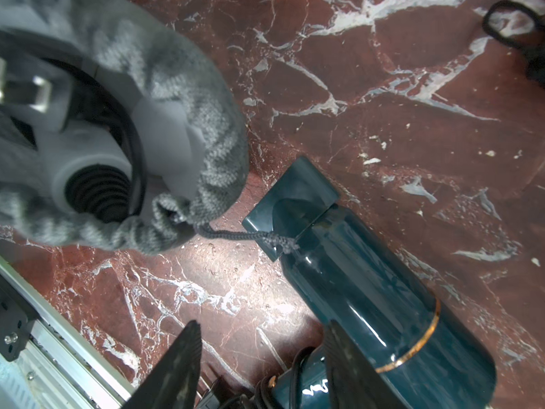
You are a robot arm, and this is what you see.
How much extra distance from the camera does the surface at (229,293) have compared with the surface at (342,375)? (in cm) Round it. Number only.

14

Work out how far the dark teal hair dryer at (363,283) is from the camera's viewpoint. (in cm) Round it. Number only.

14

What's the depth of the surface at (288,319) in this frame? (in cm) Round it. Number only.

21

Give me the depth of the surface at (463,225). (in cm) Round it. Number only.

18

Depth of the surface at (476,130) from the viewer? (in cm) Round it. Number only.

17

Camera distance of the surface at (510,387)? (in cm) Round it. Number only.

17

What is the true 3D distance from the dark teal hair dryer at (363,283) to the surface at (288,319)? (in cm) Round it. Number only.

10

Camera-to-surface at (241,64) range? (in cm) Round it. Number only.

21

